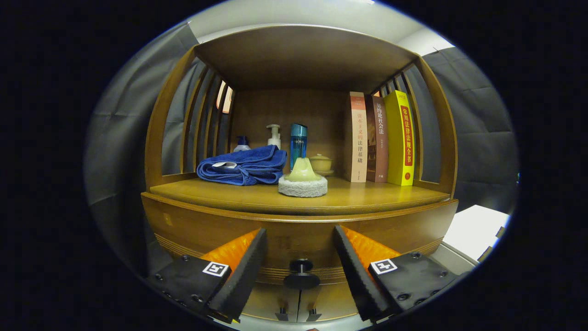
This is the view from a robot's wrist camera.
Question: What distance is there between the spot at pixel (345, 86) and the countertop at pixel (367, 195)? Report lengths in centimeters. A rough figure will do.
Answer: Approximately 48 cm.

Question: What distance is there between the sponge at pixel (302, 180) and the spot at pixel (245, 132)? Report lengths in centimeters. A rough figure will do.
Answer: Approximately 41 cm.

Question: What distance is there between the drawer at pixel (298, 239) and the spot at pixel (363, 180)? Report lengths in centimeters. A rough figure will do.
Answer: Approximately 27 cm.

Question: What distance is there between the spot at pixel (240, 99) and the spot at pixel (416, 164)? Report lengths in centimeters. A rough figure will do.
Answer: Approximately 64 cm.

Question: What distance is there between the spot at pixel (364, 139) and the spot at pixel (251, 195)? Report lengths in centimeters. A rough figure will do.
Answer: Approximately 30 cm.

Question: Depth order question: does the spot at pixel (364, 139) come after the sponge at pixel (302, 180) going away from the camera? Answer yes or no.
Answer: Yes.

